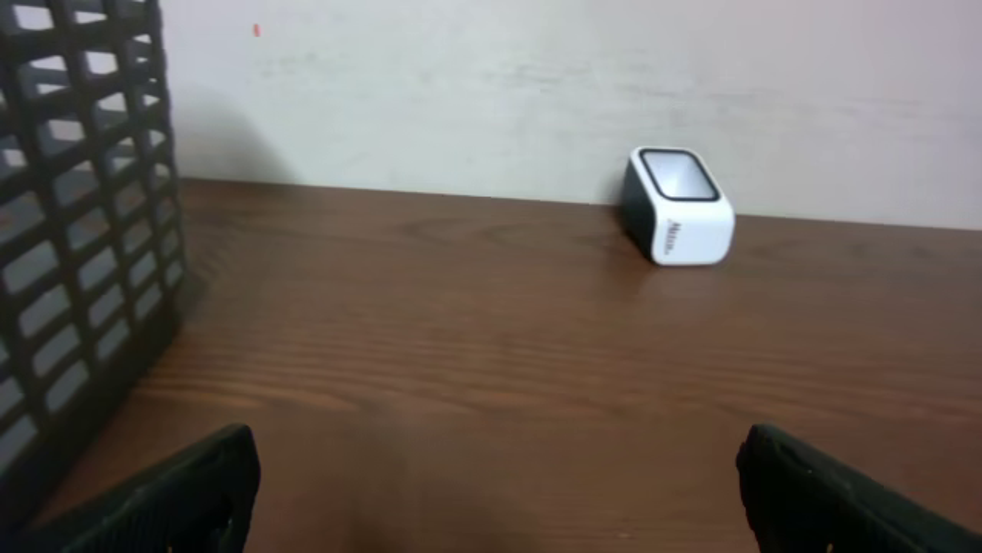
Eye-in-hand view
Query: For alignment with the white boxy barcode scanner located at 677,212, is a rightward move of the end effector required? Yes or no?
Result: yes
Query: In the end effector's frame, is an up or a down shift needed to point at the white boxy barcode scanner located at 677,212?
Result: down
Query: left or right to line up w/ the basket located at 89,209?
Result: left
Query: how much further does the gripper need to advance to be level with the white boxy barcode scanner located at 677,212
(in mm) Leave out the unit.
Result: 380
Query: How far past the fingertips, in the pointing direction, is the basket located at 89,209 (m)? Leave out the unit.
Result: 0.148
